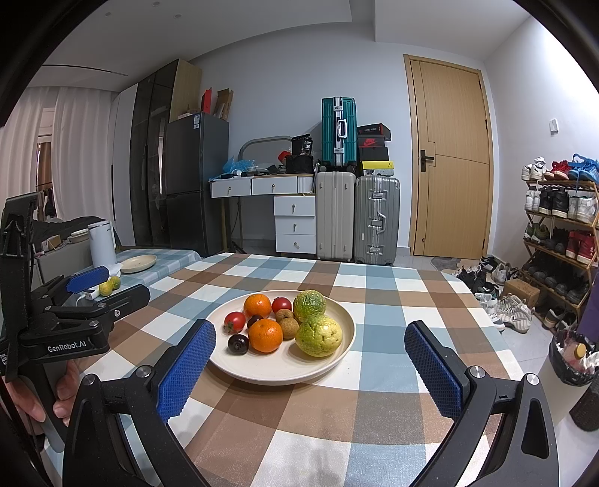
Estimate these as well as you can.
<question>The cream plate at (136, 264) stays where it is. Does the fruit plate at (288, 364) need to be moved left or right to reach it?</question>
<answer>left</answer>
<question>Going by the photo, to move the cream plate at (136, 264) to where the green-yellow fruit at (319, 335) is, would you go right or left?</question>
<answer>right</answer>
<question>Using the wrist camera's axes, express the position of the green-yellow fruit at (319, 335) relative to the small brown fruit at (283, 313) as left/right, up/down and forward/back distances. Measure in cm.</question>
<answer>4.5 to the right, 0.7 down and 7.1 back</answer>
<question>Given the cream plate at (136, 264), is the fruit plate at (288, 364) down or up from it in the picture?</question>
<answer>down</answer>
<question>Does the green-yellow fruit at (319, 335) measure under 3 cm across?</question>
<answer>No</answer>
